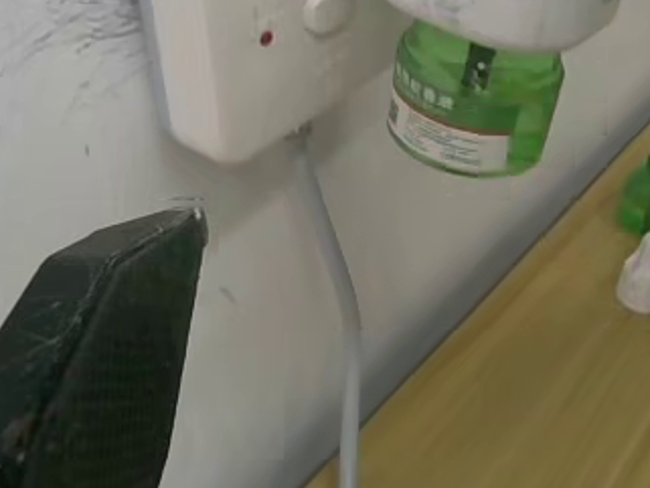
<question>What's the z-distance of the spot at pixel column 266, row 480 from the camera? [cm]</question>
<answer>It's 31.4 centimeters away.</answer>
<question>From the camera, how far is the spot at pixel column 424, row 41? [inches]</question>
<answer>That's 6.7 inches.</answer>
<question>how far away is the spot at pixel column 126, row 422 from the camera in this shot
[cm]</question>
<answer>Roughly 7.8 centimeters.</answer>
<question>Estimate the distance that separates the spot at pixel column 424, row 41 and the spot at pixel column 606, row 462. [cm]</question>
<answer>approx 19.5 centimeters</answer>
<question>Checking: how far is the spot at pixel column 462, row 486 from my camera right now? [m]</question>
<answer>I'd say 0.292 meters.</answer>
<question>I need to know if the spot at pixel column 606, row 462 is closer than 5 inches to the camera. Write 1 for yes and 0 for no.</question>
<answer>0</answer>
